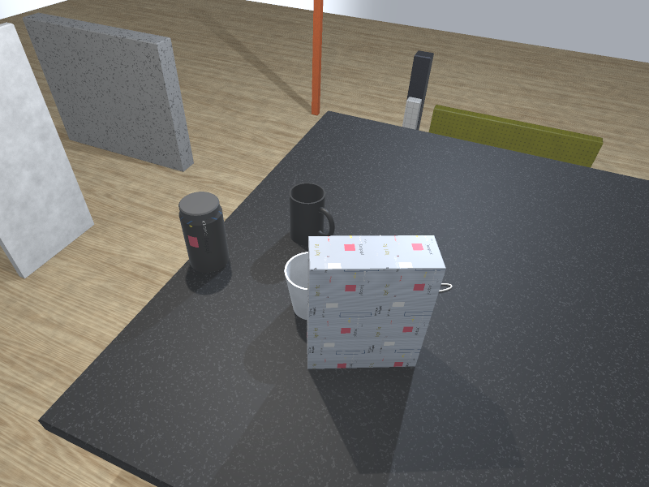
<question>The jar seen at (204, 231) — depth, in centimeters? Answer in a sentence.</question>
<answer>It's 71.4cm away.</answer>
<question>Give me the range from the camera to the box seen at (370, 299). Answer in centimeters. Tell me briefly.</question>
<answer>54.8cm, roughly.</answer>
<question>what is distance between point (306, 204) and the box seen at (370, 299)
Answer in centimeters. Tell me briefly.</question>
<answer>Estimated: 28.5cm.</answer>
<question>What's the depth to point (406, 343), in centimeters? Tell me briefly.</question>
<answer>Looks like 61.6cm.</answer>
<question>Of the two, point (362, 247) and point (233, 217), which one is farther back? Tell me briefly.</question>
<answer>Probably point (233, 217).</answer>
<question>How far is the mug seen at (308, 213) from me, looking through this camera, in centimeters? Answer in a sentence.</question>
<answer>I'd say 79.5cm.</answer>
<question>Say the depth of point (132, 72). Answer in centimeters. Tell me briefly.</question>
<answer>Around 216.4cm.</answer>
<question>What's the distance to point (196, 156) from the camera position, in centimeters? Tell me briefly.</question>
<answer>259.8cm from the camera.</answer>
